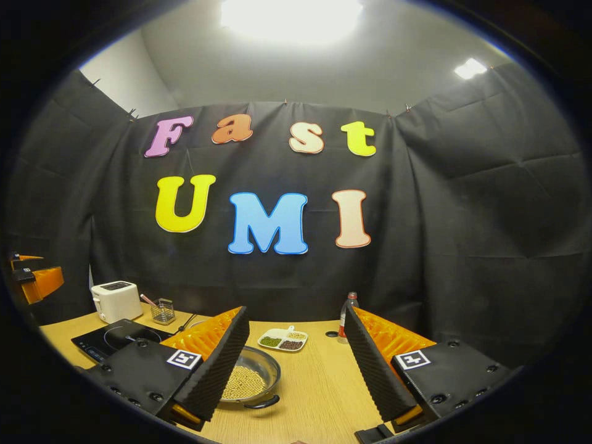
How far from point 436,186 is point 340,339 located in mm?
836

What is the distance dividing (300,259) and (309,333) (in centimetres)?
37.0

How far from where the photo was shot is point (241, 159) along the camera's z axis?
95.5 centimetres

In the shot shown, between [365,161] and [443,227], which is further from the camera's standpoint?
[365,161]

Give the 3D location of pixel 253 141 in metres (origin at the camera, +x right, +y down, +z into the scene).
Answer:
(-0.235, -0.501, 0.987)

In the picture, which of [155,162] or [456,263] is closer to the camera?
[456,263]

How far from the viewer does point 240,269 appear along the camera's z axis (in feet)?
2.764

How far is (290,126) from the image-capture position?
1033 millimetres

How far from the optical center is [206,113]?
101.3 cm

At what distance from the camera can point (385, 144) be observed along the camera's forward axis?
40.09 inches

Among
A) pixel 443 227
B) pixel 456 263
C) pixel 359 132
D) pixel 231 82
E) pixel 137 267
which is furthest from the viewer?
pixel 231 82

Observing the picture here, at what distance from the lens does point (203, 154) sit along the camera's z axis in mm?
950

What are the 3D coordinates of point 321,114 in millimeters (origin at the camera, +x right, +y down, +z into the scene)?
(160, -778, 1083)

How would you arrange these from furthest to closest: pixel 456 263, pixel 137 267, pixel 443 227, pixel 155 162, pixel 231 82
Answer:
pixel 231 82, pixel 155 162, pixel 137 267, pixel 443 227, pixel 456 263

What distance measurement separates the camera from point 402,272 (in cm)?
81.0

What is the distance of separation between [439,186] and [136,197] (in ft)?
5.021

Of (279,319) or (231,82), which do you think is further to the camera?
(231,82)

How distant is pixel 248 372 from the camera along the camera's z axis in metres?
0.384

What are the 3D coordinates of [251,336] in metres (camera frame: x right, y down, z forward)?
(-0.170, 0.485, 0.615)

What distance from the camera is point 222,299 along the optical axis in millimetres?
805

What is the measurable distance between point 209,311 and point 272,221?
57.6 centimetres

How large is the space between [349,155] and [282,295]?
2.897ft

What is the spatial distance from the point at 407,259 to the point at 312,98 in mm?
2235
